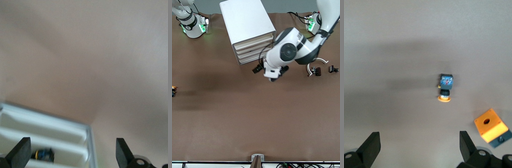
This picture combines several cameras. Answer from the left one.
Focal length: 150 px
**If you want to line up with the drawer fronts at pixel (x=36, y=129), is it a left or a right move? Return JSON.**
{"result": "left"}

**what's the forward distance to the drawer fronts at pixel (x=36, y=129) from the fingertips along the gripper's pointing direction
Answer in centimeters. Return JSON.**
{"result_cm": 25.7}

